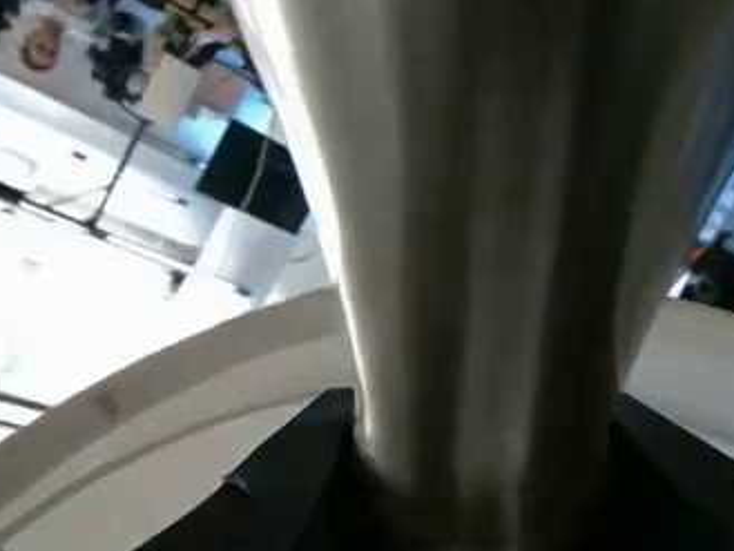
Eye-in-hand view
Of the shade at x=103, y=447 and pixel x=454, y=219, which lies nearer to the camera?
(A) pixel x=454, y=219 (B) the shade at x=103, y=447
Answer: A
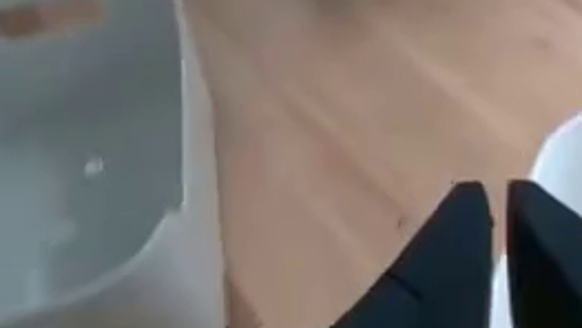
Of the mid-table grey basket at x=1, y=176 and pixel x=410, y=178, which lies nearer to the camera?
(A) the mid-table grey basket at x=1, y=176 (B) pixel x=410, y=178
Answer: B
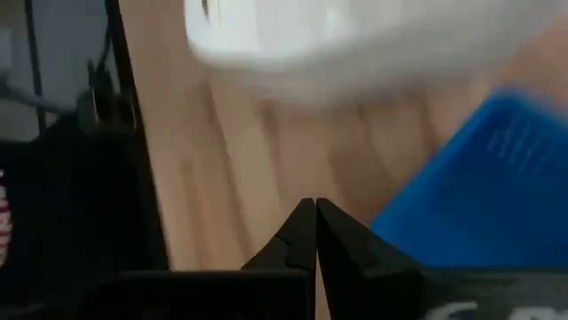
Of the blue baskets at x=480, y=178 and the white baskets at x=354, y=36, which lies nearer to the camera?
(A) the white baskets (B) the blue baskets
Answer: A
